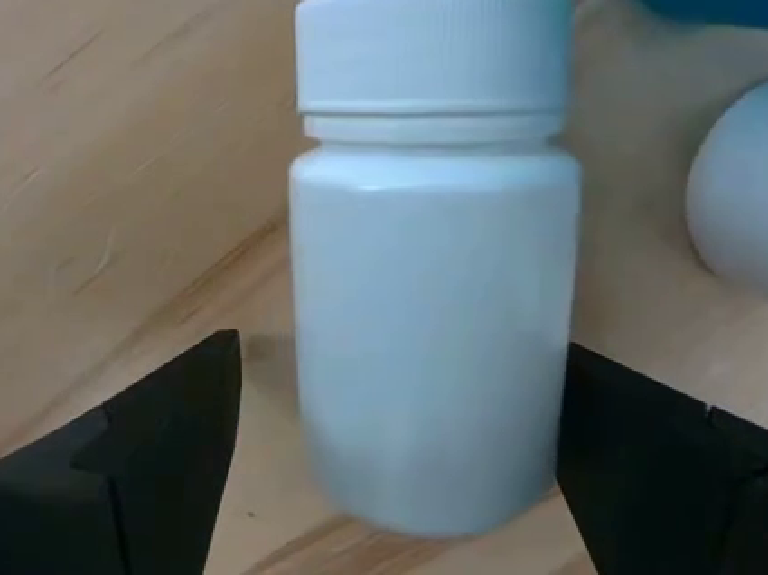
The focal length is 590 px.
**Going by the picture from the wrist, should the gripper shift up or shift down to point at the bottle at 434,183?
A) down
B) up**
B) up

**how much do we shift the wrist sideways to center the fingers on the cap
(in meters)**
right by 0.003 m

**Please report the distance between the lens and the cap.
A) 0.066 m
B) 0.124 m**
A) 0.066 m

**wrist cam says up or down from the gripper axis for the cap?
A) up
B) down**
A) up

